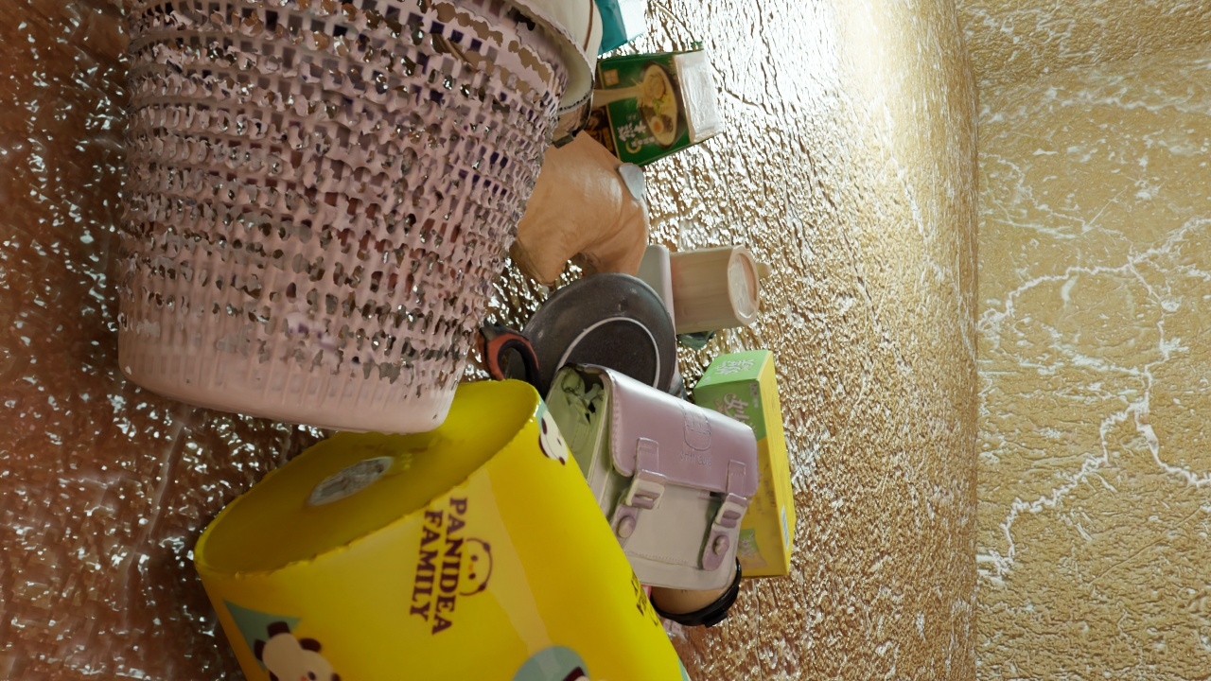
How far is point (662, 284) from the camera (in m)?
0.804
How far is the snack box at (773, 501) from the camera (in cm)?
93.7
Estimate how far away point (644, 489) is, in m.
0.610
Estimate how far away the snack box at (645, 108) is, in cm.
79.7
